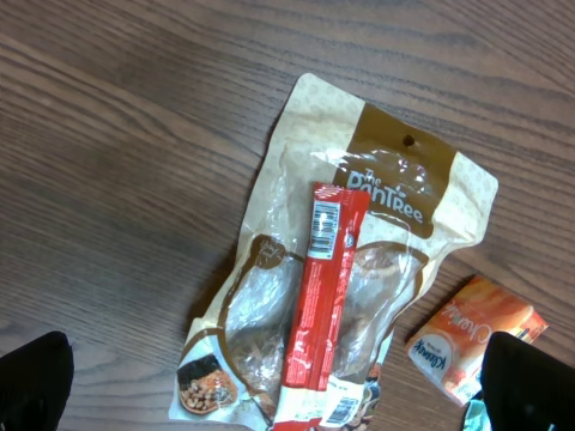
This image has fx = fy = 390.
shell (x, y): no shell visible
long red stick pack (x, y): (320, 311)
